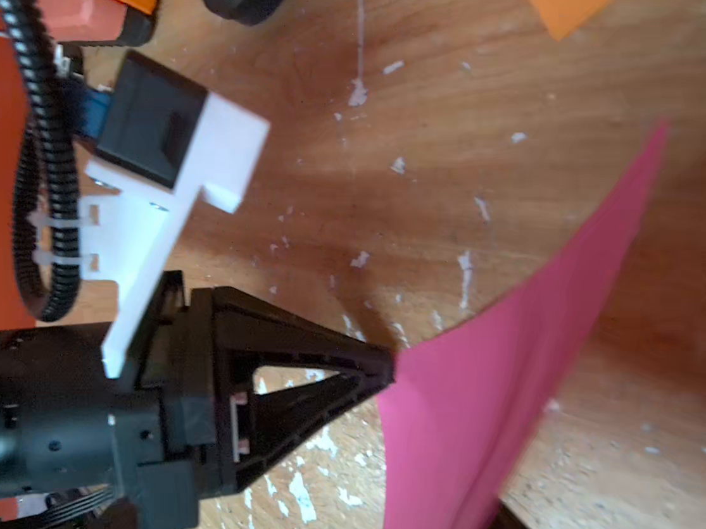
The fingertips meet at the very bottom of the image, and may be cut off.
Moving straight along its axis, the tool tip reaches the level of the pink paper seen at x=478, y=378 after 68 millimeters.
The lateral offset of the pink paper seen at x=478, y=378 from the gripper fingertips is 66 millimeters to the right.
